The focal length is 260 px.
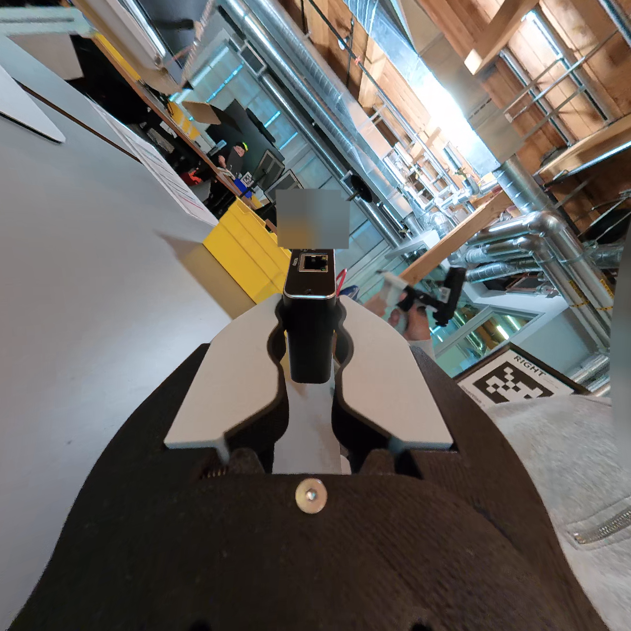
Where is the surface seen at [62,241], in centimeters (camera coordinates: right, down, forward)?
(-18.4, -5.4, 19.3)

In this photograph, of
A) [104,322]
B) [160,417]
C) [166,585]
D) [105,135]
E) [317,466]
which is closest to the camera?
[166,585]

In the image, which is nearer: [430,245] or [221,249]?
[221,249]

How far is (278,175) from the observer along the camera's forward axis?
2.493m

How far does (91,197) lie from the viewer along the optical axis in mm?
271

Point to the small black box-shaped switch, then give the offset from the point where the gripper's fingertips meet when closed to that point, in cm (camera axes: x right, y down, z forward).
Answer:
(310, 307), offset (-0.1, 0.6, -3.5)

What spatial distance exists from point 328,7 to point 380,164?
2.220 meters

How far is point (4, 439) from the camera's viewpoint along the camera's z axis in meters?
0.097

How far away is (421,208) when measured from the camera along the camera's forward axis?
14.689 ft

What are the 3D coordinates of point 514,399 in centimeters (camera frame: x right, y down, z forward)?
(60.9, 25.7, 81.1)

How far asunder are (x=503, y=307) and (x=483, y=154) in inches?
83.58

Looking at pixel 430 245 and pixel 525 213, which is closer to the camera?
pixel 525 213

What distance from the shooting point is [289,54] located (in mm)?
4516

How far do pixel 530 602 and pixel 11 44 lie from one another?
28.89 inches

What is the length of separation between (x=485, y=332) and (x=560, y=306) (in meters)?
1.721

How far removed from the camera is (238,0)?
478.1 centimetres

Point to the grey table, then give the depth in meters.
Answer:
(85, 307), 0.168 meters

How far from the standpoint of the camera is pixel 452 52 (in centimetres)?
219.0

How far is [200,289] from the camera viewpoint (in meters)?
0.333
